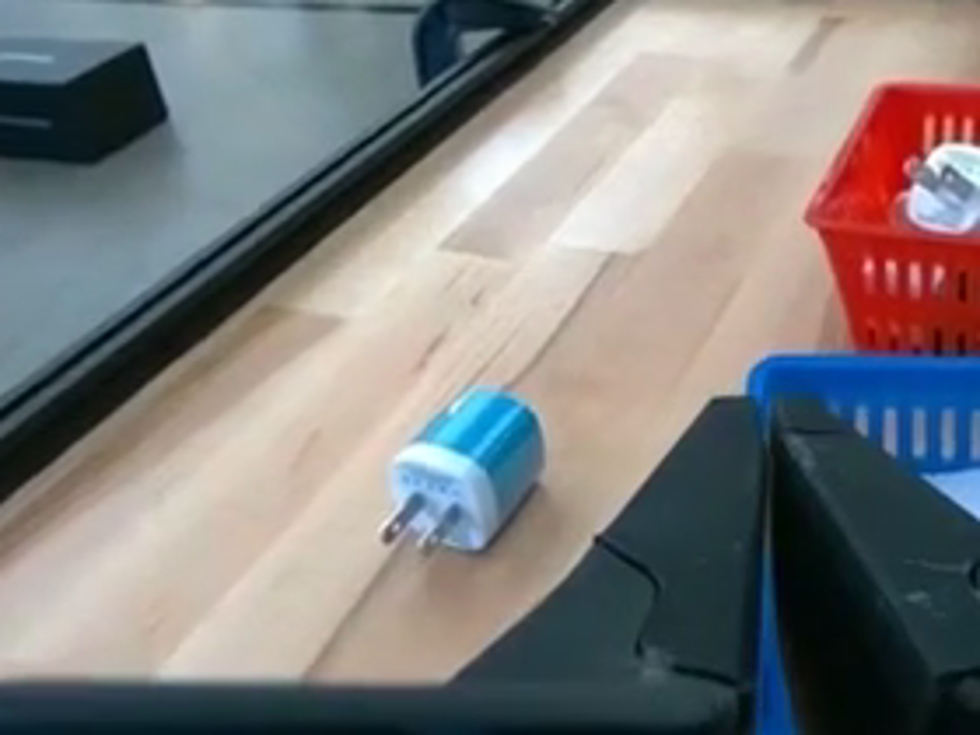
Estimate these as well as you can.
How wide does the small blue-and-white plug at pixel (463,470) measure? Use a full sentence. The real width of the small blue-and-white plug at pixel (463,470) is roughly 4.2 cm.
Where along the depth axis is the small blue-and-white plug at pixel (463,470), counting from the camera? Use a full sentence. Along the camera's viewing axis, the small blue-and-white plug at pixel (463,470) is 30.3 cm out.
